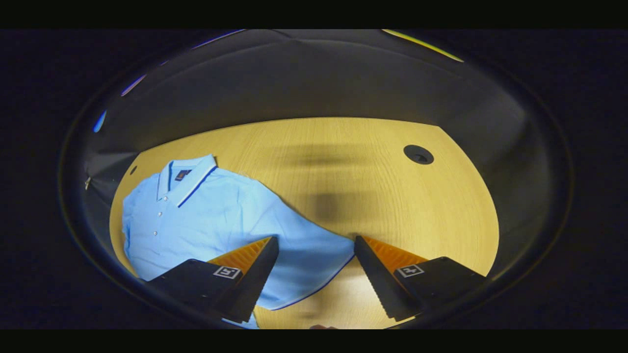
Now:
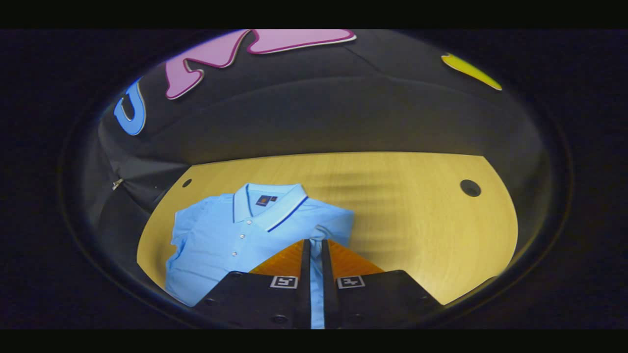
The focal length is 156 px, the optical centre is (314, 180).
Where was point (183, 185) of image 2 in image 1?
[131, 173]
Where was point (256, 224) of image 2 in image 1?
[170, 200]
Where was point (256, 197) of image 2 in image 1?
[176, 173]
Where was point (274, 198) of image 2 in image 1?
[189, 171]
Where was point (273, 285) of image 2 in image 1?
on the gripper
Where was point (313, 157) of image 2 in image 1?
[235, 128]
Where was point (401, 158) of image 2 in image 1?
[331, 123]
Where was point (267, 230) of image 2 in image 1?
[177, 205]
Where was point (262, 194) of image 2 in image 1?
[181, 169]
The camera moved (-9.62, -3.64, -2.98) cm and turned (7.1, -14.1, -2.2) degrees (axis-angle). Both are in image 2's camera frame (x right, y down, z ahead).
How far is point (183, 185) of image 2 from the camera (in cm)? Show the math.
Match in image 1: (131, 173)
Lens distortion: too large to triangulate
Depth by eye ≈ 45.5 cm
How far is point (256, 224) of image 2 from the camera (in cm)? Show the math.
Match in image 1: (170, 200)
Lens distortion: too large to triangulate
Depth by eye ≈ 27.9 cm
